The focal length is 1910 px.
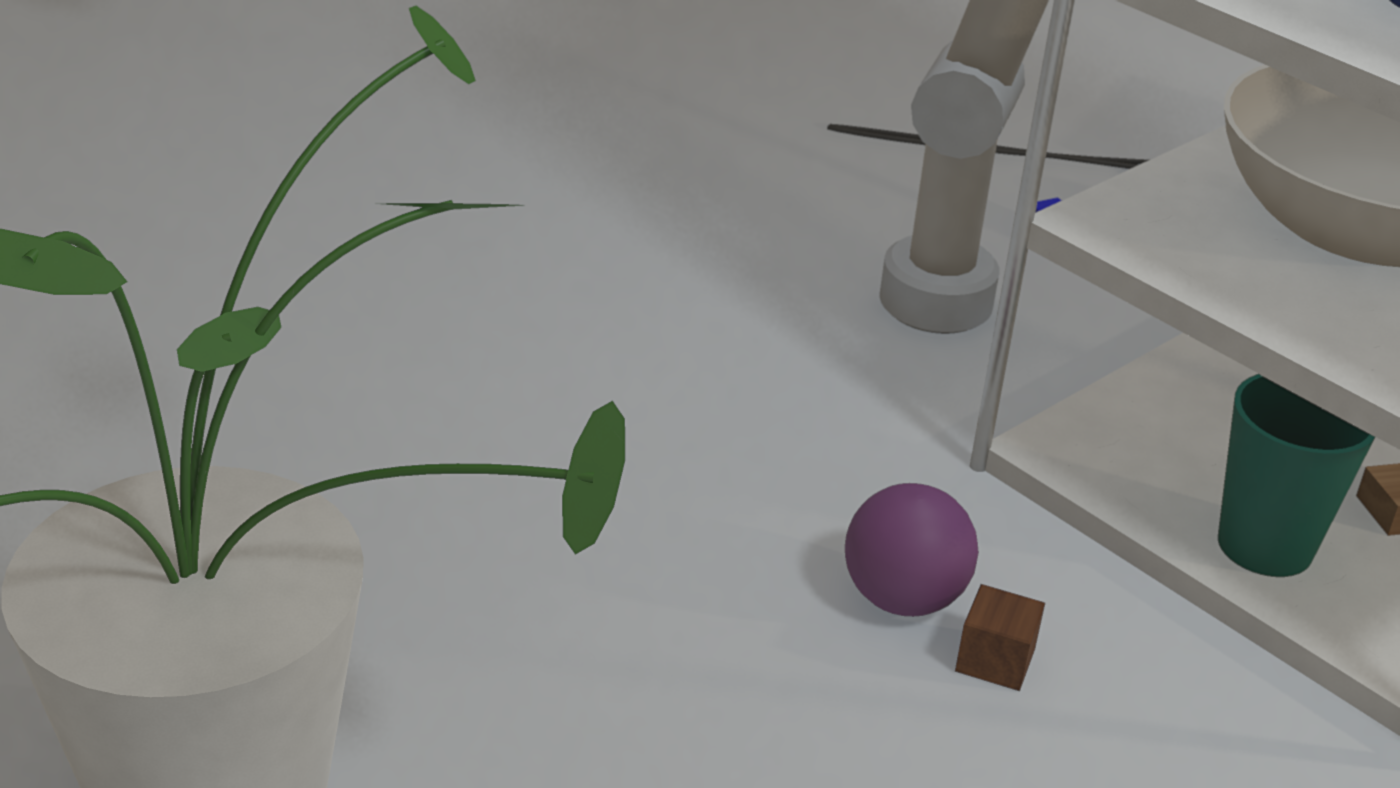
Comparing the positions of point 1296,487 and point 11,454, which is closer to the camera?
point 1296,487

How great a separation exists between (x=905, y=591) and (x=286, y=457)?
349 mm

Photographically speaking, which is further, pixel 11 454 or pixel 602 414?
pixel 11 454

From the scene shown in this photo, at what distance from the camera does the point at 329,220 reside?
124.7 centimetres

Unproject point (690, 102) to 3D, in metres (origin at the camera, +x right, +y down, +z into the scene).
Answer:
(-0.007, -0.217, 1.418)

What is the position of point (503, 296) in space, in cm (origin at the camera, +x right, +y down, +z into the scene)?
(-12.2, -6.1, 118.5)

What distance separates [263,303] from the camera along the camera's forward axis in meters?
1.162

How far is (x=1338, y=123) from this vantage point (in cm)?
103.4

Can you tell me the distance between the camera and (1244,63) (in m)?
1.536

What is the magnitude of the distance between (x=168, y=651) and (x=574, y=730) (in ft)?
0.722

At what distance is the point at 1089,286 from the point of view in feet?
4.063

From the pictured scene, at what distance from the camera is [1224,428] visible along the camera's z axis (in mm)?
1090

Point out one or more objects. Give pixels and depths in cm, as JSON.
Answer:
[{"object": "cup", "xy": [1284, 478], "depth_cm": 94.1}]

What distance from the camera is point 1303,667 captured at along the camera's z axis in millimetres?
946

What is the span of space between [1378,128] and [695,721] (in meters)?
0.493

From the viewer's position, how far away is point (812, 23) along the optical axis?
1.547 metres

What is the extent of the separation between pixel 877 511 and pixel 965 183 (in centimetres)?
27.7

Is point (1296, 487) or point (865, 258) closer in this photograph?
point (1296, 487)
